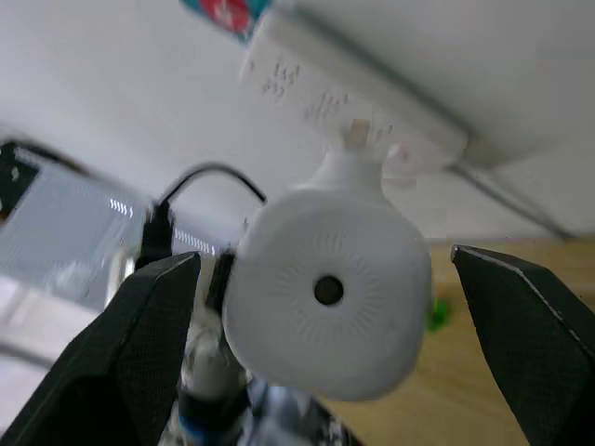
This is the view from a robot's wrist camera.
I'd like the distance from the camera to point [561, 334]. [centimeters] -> Around 6.3 centimeters.
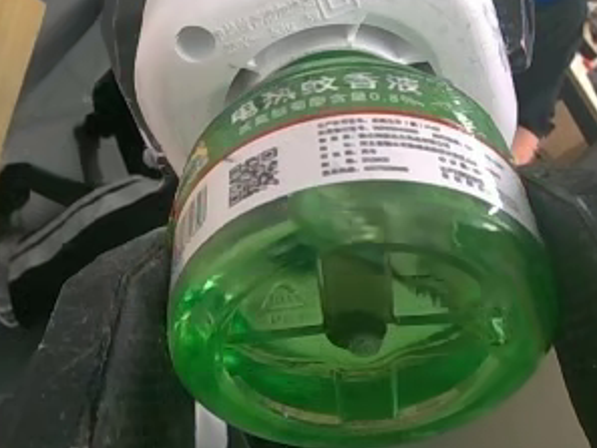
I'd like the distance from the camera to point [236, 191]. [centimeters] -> Around 8.2 centimeters.
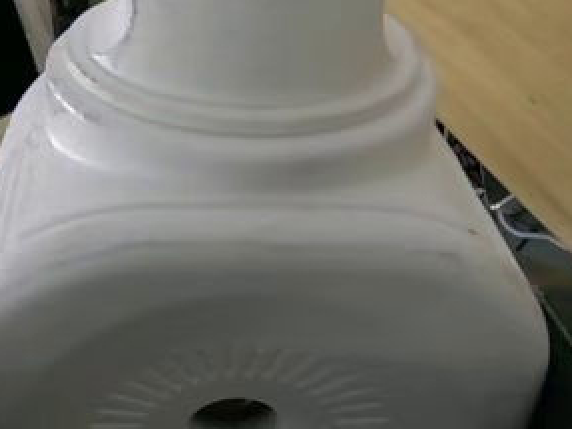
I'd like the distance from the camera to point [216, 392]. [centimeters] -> Around 7.2 centimeters.
